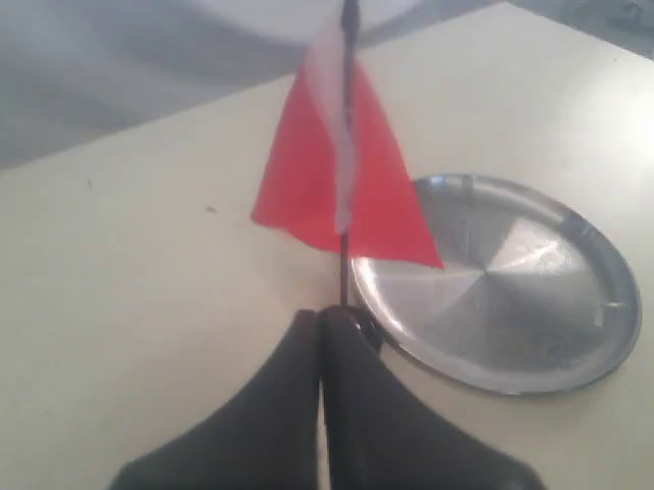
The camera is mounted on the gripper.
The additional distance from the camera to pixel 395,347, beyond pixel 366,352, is 33.7 cm.
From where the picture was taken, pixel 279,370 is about 8.6 cm away.
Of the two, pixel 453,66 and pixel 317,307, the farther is pixel 453,66.
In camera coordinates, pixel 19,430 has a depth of 36.9 cm.
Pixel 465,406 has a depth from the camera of 39.7 cm.
